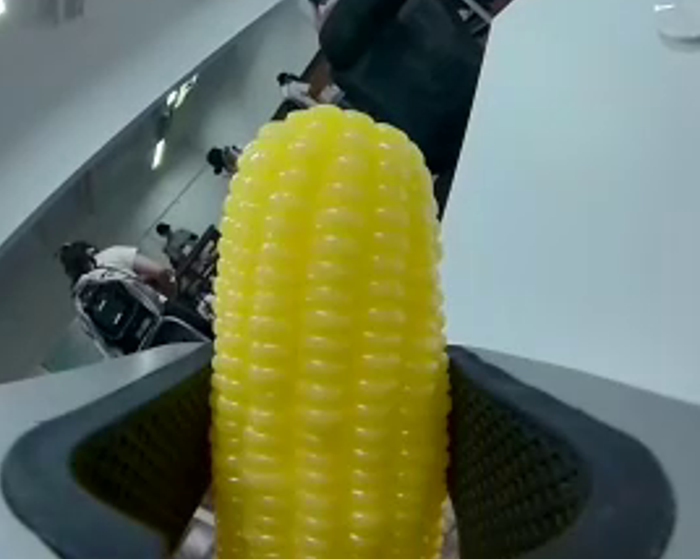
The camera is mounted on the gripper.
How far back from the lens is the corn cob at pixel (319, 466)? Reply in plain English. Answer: The distance between the lens and the corn cob at pixel (319, 466) is 8.6 centimetres.
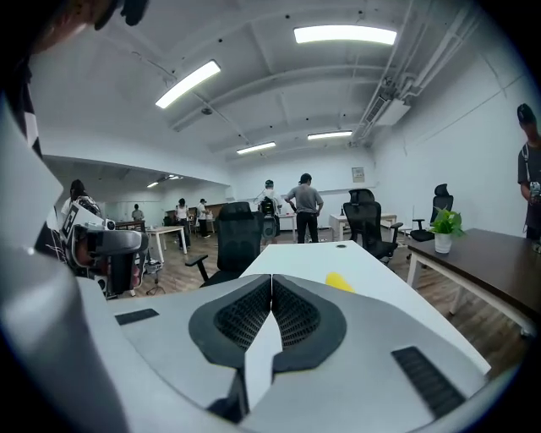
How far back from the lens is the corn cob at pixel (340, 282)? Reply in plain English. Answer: The distance between the lens and the corn cob at pixel (340, 282) is 31.4 centimetres.
